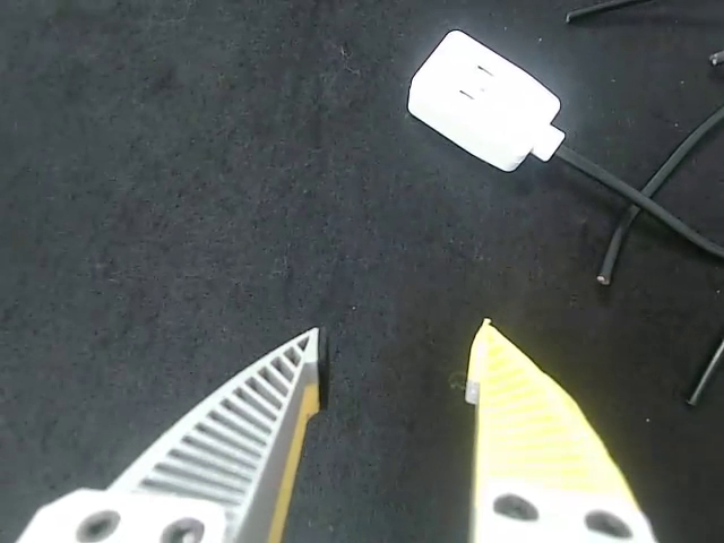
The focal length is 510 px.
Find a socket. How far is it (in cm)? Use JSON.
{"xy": [485, 101], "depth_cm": 18.0}
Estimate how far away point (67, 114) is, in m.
0.205
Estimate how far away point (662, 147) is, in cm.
19.9
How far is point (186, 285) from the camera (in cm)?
18.8
